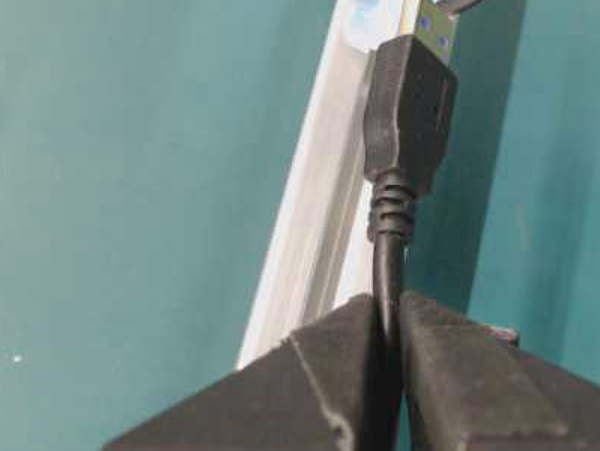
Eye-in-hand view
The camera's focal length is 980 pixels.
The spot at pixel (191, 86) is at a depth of 25.6 centimeters.
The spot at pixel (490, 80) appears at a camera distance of 26.4 centimeters.
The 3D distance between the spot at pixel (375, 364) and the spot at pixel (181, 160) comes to 13.0 centimeters.
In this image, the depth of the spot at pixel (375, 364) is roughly 12.8 centimeters.
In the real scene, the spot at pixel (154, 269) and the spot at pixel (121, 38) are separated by 6.5 centimeters, point to point.
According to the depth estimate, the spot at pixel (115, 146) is 24.7 centimeters from the camera.
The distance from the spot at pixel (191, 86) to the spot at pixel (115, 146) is 2.6 centimeters.
